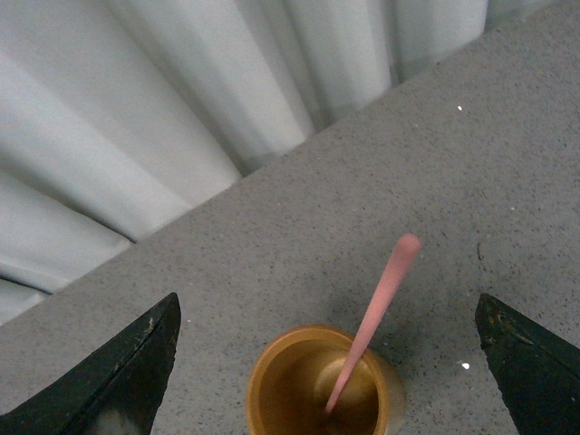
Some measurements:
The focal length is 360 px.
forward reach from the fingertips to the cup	9.1 centimeters
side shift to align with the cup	left by 0.3 centimeters
